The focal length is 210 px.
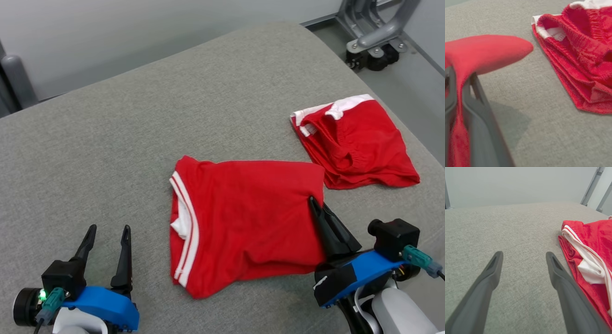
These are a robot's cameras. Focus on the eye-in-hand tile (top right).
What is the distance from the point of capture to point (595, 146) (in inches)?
7.60

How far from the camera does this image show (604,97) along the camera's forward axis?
0.678ft

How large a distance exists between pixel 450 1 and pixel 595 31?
1.899 ft

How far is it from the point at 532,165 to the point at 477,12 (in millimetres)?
276

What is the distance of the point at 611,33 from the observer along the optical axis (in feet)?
0.832

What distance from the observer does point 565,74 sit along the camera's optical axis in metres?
0.225

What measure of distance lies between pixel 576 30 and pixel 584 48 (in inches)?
0.94

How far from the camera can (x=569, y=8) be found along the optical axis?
249mm

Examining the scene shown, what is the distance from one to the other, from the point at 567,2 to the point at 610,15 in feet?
0.390

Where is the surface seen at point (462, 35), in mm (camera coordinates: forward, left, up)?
(295, 96, 73)

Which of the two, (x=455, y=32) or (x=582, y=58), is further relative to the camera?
(x=455, y=32)

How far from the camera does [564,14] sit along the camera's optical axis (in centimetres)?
24.9

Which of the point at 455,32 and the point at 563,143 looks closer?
the point at 563,143

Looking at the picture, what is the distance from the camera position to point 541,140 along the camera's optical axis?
0.191 m

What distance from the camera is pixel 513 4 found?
370 mm

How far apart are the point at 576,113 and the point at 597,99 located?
0.069 feet

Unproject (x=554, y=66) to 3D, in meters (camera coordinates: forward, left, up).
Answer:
(0.247, -0.027, 0.020)

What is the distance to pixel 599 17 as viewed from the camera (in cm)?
24.9

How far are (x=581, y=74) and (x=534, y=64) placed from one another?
0.053 metres

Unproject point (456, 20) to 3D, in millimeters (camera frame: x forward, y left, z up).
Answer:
(336, 121, 110)
